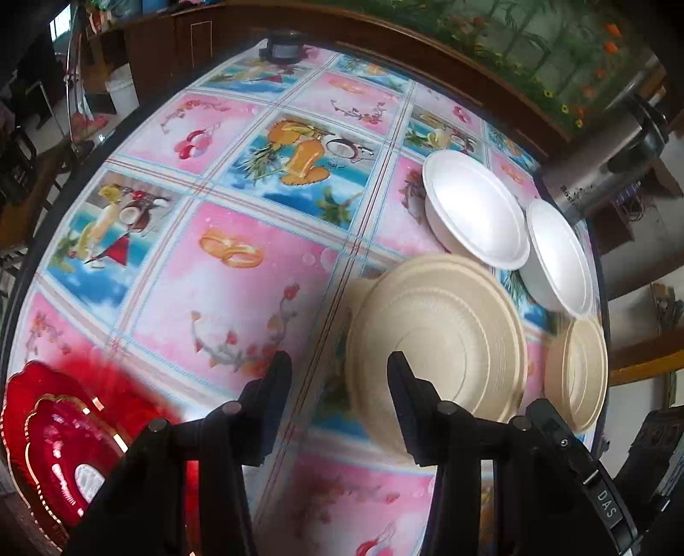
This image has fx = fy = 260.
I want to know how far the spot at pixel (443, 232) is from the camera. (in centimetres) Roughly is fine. ~21 cm.
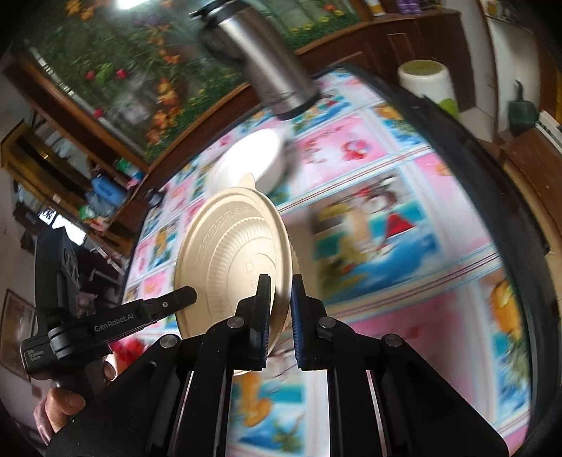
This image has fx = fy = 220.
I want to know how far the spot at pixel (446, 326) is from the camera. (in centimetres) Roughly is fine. ~12 cm.
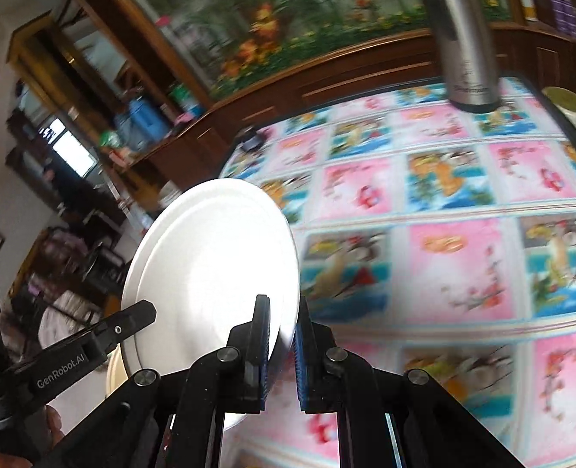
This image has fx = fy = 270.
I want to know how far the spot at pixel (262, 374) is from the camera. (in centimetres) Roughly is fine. ~7 cm.
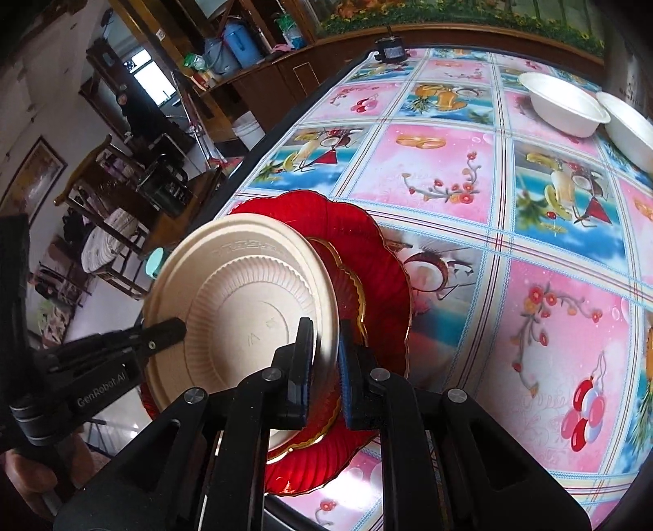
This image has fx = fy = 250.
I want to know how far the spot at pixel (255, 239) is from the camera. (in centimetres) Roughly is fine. ~16 cm.
